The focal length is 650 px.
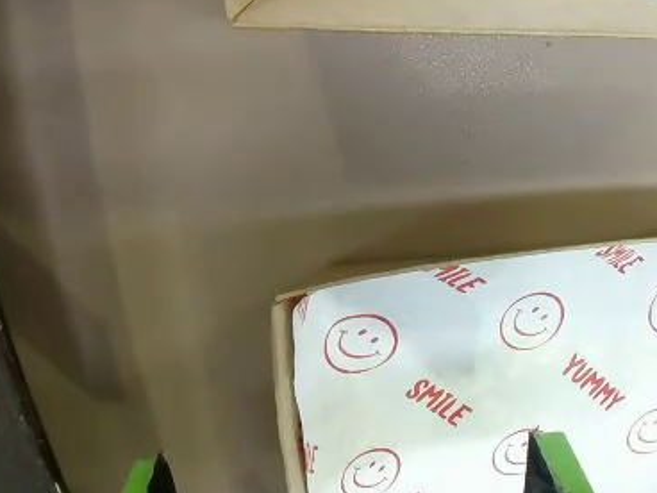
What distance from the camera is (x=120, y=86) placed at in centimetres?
14.0

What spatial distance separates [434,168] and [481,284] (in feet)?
0.104

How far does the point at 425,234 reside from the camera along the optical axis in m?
0.157

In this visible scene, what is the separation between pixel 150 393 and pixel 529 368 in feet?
0.343

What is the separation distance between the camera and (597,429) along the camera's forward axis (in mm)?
183

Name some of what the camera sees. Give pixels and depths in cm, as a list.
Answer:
- box (518, 383): 17.5 cm

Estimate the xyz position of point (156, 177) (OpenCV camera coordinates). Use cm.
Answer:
(-4.0, -1.6, 14.8)

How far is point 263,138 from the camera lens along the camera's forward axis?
146 mm

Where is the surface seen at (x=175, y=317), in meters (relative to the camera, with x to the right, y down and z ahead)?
(-0.039, 0.018, 0.160)

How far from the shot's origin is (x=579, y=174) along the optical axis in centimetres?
15.5

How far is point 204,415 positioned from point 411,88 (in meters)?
0.101

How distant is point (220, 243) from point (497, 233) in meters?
0.068

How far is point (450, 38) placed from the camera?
5.56 inches

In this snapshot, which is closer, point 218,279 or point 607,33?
point 607,33

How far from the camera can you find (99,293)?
0.157 meters

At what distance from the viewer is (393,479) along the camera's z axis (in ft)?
0.597

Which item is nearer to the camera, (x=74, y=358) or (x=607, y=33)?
(x=607, y=33)
